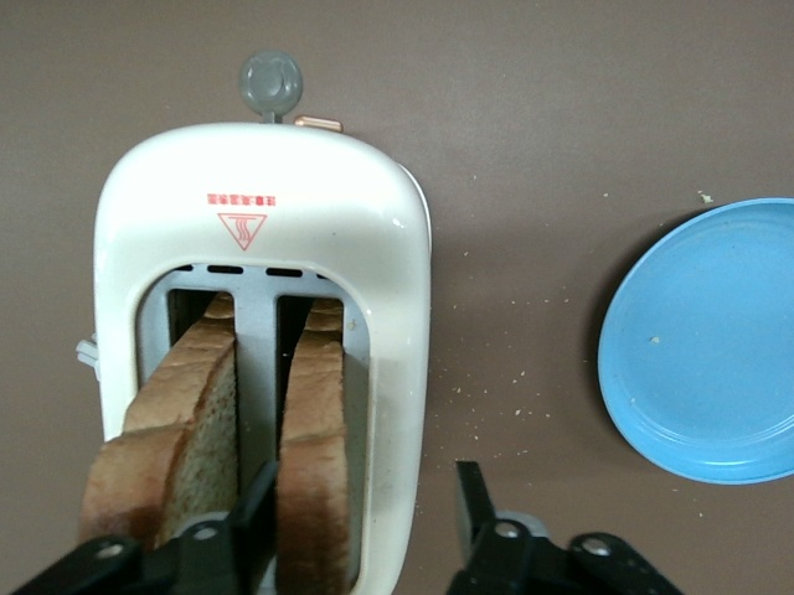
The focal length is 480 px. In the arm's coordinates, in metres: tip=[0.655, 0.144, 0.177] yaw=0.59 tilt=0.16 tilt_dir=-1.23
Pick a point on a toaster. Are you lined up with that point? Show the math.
Toaster: at (390, 247)
Where the gripper would land: (376, 450)
Offset right in the picture ≈ 0.007 m
Offset up in the picture ≈ 0.078 m
Picture right, in the arm's axes = (cos(yaw), sin(yaw)) = (cos(0.59), sin(0.59)) = (0.831, 0.556)
Picture up, in the arm's axes = (-sin(yaw), cos(yaw)) = (-0.556, 0.831)
Move = offset right * picture right + offset up * picture up = 0.007 * (0.831, 0.556) + 0.078 * (-0.556, 0.831) = (-0.038, 0.069) m
Target = tip + move = (0.655, 0.144) + (-0.038, 0.069) = (0.617, 0.213) m
Distance to move = sqrt((-0.038)^2 + 0.069^2) = 0.079 m
Lined up (within 0.02 m)? 0.079 >= 0.02, so no
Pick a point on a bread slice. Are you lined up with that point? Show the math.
Bread slice: at (315, 445)
Where the gripper would land: (376, 450)
Offset right in the picture ≈ -0.011 m
Offset up in the picture ≈ 0.032 m
Picture right, in the arm's axes = (cos(yaw), sin(yaw)) = (cos(0.59), sin(0.59)) = (0.831, 0.556)
Picture up, in the arm's axes = (-sin(yaw), cos(yaw)) = (-0.556, 0.831)
Move = offset right * picture right + offset up * picture up = -0.011 * (0.831, 0.556) + 0.032 * (-0.556, 0.831) = (-0.027, 0.020) m
Target = tip + move = (0.655, 0.144) + (-0.027, 0.020) = (0.628, 0.164) m
Distance to move = sqrt((-0.027)^2 + 0.020^2) = 0.034 m
Lined up (within 0.02 m)? 0.034 >= 0.02, so no
